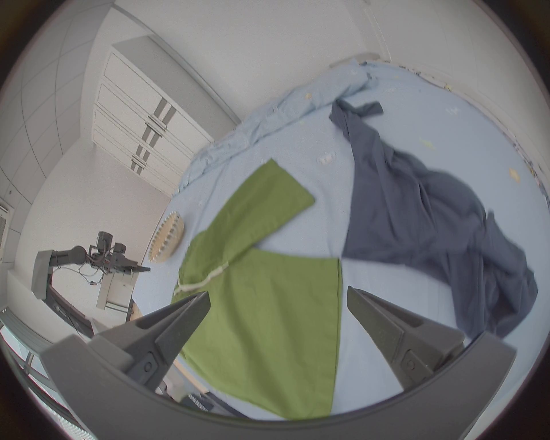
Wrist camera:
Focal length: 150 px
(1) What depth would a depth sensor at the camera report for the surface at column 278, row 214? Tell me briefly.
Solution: 336 millimetres or so.
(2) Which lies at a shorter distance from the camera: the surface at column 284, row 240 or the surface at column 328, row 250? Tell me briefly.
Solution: The surface at column 328, row 250 is closest.
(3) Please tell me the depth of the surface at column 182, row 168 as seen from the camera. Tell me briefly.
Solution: The camera is 1604 millimetres from the surface at column 182, row 168.
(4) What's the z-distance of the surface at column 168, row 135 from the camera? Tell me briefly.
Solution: That's 1197 millimetres.
